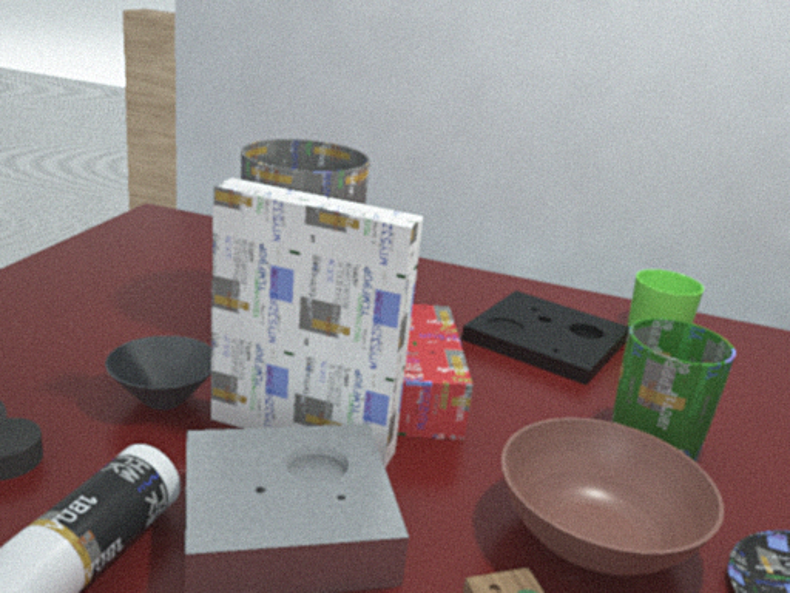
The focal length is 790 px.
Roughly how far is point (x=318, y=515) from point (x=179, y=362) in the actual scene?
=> around 11.4 inches
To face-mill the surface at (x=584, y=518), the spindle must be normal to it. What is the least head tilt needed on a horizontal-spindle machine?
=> around 90°
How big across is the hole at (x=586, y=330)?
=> around 1.7 inches
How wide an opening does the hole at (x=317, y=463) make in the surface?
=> around 2.0 inches
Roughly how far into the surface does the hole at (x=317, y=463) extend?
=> around 0.4 inches
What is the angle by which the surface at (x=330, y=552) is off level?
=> around 90°
